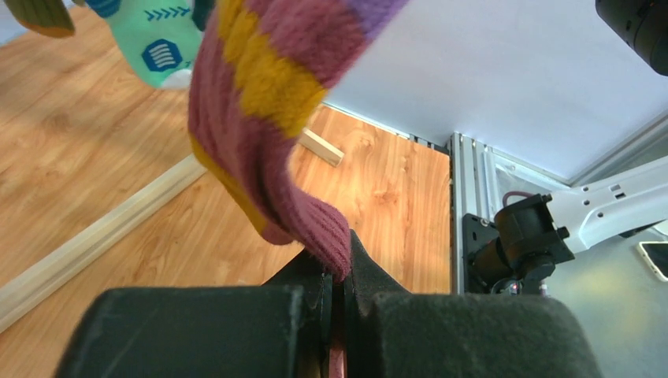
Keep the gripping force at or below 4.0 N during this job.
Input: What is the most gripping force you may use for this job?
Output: I may use at most 4.0 N of gripping force.
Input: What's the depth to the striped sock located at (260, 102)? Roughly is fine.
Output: 7 cm
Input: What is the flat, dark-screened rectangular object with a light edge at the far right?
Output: It looks like a smartphone
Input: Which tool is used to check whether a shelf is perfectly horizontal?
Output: A spirit level
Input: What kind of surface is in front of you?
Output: A wood-grain tabletop
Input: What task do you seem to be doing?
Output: I seem to be picking up and moving a piece of clothing with my gripper.
